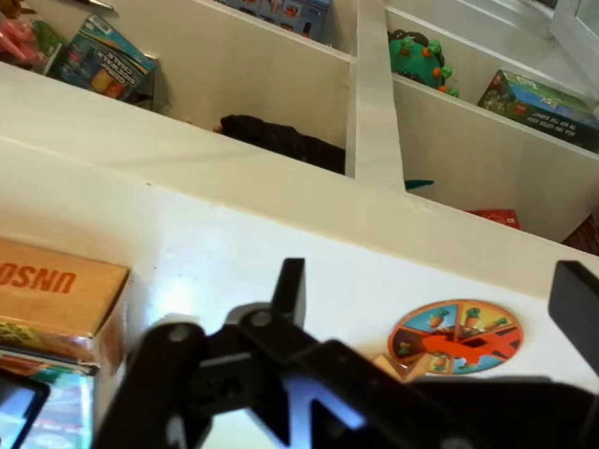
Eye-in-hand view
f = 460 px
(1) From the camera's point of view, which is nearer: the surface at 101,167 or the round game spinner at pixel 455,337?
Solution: The surface at 101,167 sits closer.
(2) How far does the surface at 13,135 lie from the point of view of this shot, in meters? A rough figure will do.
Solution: That's 0.25 m.
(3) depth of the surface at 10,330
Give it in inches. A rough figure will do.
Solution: About 10 in.
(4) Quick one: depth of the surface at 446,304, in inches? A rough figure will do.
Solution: Estimated at 12 in.
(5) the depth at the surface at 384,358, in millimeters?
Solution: It's 339 mm away.
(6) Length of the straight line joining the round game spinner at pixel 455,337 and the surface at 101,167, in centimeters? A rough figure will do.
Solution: Close to 25 cm.
